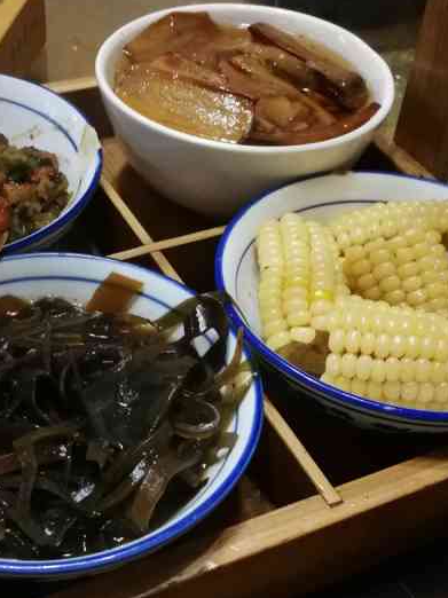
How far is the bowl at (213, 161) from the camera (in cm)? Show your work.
Edge pixels: (100, 98), (395, 98)
Physical size ≈ 15.7 cm
Size in pixels = 395 − 100 = 295 px
Focal length ≈ 830 px
Distance from the camera = focal length × physical size ÷ size in pixels = 830 × 15.7 ÷ 295 = 44.2 cm
